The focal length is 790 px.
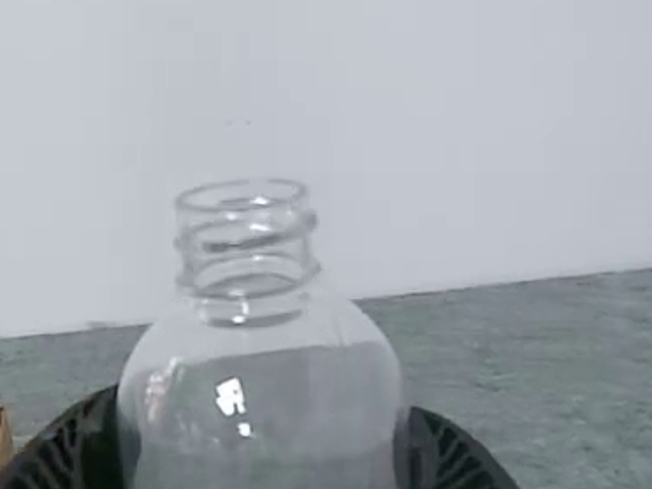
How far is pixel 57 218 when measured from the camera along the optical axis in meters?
0.494

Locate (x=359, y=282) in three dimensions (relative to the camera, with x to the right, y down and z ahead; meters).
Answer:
(0.023, 0.027, 0.562)

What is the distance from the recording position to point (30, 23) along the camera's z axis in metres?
0.443

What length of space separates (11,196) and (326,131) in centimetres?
20.2

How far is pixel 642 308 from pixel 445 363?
0.157 meters

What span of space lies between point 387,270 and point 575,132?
0.508 ft

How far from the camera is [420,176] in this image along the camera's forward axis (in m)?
0.537

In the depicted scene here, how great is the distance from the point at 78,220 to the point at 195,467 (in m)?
0.409

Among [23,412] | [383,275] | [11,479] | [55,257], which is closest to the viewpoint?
[11,479]

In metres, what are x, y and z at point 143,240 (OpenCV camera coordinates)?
(-0.120, -0.003, 0.513)

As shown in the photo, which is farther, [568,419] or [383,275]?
[383,275]

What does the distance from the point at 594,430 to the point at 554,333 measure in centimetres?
9.8

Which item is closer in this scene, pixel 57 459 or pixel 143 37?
pixel 57 459

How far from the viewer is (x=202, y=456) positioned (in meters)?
0.116

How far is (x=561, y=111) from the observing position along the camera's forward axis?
1.766 ft

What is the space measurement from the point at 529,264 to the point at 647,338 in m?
0.096

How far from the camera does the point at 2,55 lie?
1.466 ft

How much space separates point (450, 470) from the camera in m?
0.107

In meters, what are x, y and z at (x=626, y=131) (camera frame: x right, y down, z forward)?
(0.202, -0.076, 0.555)

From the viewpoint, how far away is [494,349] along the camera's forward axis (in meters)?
0.513

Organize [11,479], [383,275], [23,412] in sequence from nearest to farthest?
[11,479]
[23,412]
[383,275]

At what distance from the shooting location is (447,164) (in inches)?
21.14

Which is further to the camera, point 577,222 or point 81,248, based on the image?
point 577,222
